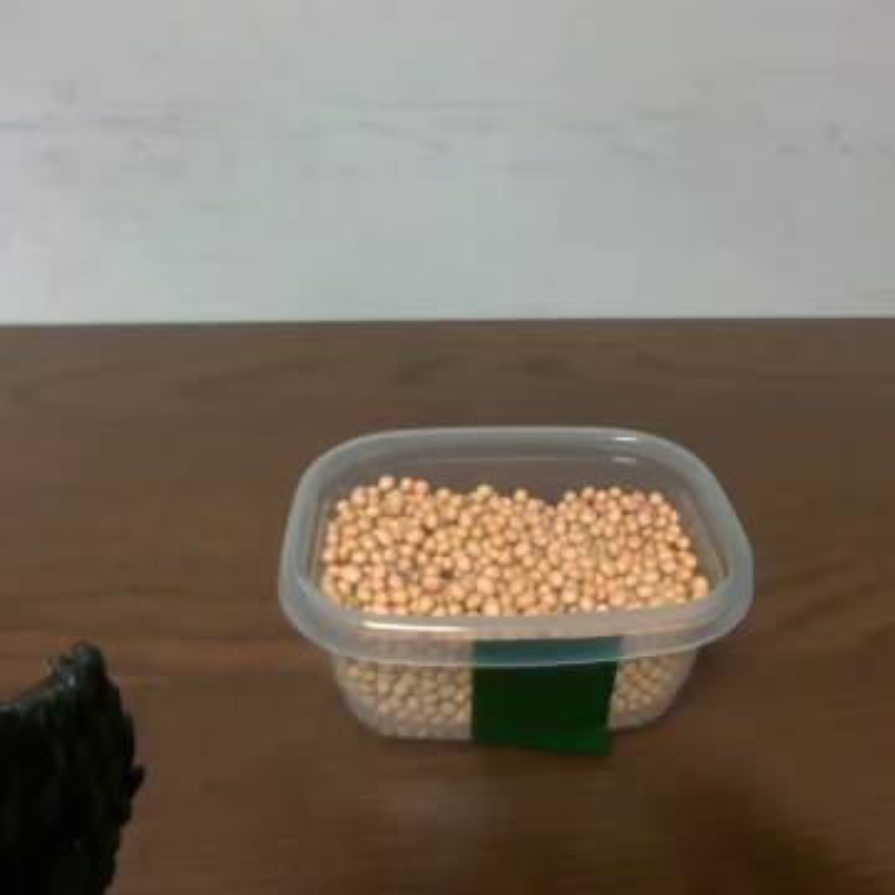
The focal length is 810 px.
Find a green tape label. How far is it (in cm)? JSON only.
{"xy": [543, 704], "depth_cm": 26.9}
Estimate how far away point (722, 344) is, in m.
0.596
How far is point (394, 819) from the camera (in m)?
0.267
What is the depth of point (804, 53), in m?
0.535
